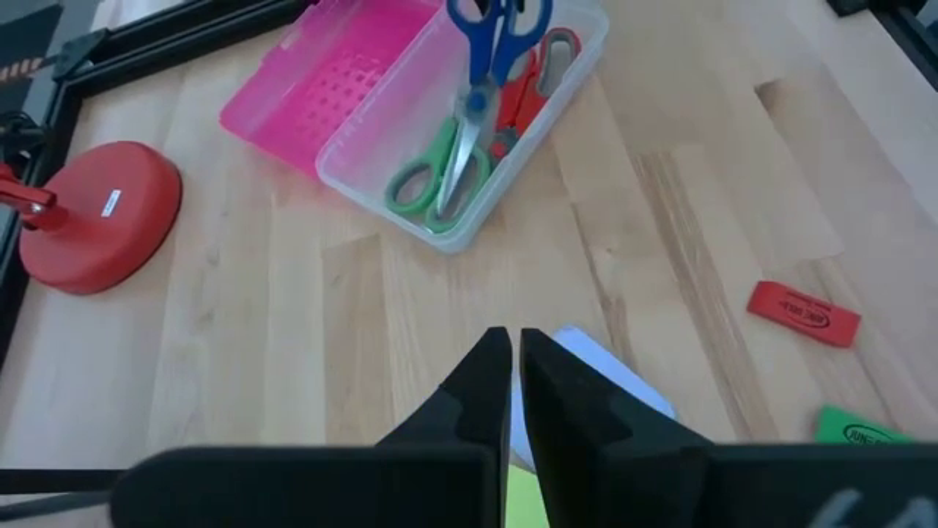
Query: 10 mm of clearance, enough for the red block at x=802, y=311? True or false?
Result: False
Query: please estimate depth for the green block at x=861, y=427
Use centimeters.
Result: That's 22.6 cm.
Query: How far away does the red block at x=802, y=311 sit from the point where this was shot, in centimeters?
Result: The depth is 25.3 cm.
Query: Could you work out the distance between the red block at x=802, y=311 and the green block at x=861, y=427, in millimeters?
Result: Straight line: 60 mm.
